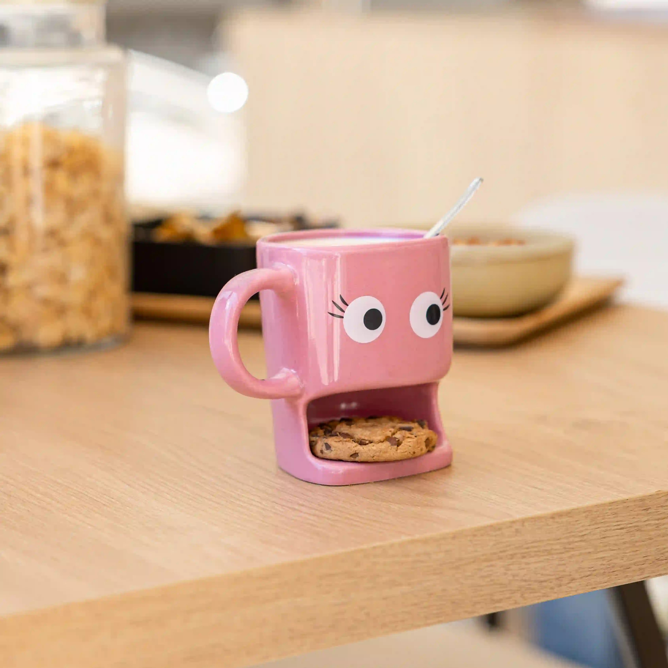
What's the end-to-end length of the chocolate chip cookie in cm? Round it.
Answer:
about 6 centimeters
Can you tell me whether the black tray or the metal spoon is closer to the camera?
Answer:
the metal spoon
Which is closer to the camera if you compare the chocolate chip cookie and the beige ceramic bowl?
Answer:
the chocolate chip cookie
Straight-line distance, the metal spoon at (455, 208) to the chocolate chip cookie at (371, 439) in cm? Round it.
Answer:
about 12 centimeters
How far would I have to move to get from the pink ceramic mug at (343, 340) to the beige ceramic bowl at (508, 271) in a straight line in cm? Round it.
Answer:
about 34 centimeters
